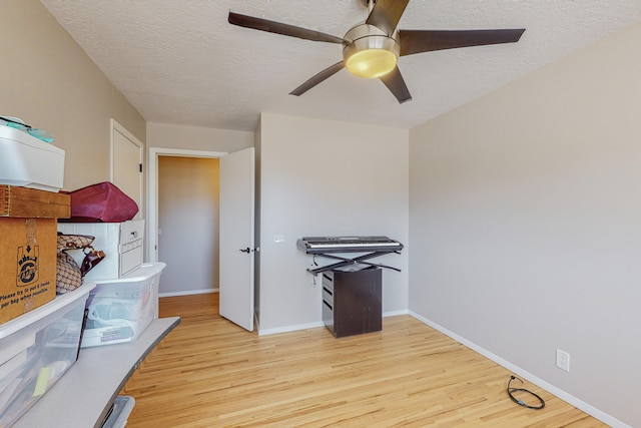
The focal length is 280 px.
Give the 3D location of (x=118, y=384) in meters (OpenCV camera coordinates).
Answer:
(-0.73, 0.62, 1.01)

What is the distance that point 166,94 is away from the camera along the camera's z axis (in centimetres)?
263

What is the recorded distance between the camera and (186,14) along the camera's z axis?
1.57 meters

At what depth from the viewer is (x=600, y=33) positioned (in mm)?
1765

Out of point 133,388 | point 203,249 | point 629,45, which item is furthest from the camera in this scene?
point 203,249

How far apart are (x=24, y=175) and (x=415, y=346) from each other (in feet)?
10.1

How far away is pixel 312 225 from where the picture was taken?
3.31 m

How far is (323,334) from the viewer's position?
10.2ft

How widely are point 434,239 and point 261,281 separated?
2056 mm

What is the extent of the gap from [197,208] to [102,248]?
351 cm

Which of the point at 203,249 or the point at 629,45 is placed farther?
the point at 203,249

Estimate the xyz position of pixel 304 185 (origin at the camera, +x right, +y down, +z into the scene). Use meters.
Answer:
(-0.18, -0.33, 3.27)

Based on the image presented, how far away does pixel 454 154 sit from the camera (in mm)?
3010

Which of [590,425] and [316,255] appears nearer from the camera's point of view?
[590,425]

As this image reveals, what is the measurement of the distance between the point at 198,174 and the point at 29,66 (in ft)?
10.8

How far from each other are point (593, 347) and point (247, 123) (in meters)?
3.78

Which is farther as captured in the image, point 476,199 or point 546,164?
point 476,199

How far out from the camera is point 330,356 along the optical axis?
104 inches

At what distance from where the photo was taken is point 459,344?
288 cm

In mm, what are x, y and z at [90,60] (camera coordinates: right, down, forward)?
(-1645, -1097, 2002)

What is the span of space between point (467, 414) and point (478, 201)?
179cm

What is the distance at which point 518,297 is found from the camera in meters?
2.37

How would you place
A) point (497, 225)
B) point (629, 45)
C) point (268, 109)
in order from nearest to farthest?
point (629, 45), point (497, 225), point (268, 109)
